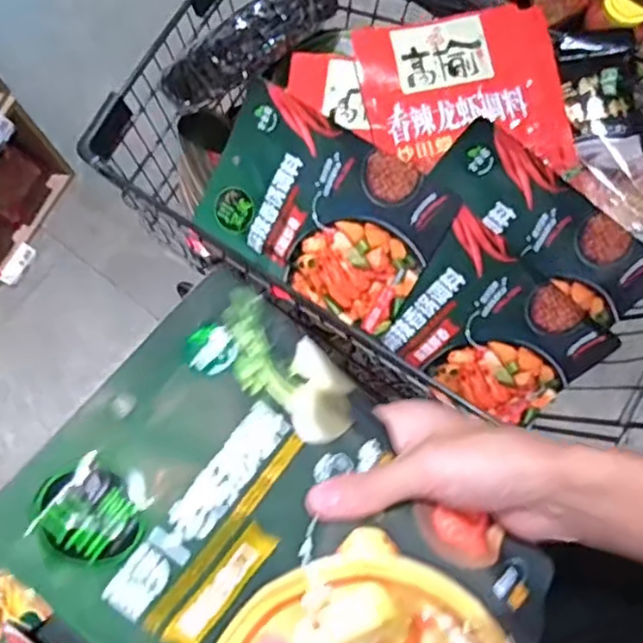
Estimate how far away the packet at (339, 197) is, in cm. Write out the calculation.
Edges: (213, 171), (423, 294)
True size ≈ 23.3 cm
Size in pixels = sqrt((423 - 213)^2 + (294 - 171)^2) = 243 px
Focal length ≈ 680 px
Depth = focal length * true size / size in pixels = 680 * 23.3 / 243 = 65.2 cm
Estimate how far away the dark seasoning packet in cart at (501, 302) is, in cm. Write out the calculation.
Edges: (438, 247), (608, 356)
True size ≈ 19.1 cm
Size in pixels = sqrt((608 - 438)^2 + (356 - 247)^2) = 202 px
Depth = focal length * true size / size in pixels = 680 * 19.1 / 202 = 64.3 cm
